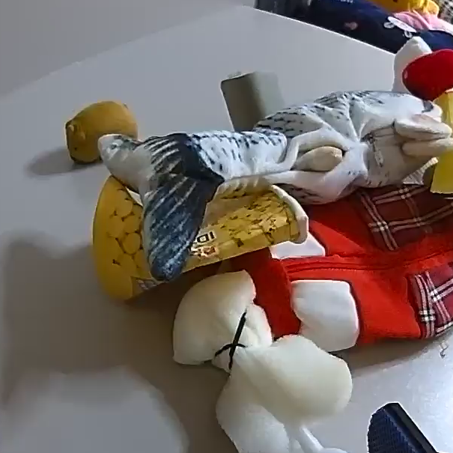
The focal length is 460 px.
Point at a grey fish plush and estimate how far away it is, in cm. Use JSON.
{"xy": [257, 146], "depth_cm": 18.5}
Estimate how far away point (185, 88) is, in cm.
35.9
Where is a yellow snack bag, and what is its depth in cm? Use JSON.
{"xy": [121, 246], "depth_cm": 17.6}
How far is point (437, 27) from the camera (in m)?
0.73
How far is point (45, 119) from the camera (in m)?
0.32
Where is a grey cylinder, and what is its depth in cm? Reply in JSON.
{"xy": [253, 97], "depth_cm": 25.8}
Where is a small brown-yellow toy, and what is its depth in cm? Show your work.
Pixel: (99, 123)
Edge pixels: (67, 151), (129, 109)
Apparent span = √((129 − 67)² + (151 − 109)²) = 75 px
Actual span ≈ 4.5 cm
Depth = focal length × actual span / apparent span = 460 × 4.5 / 75 = 27.6 cm
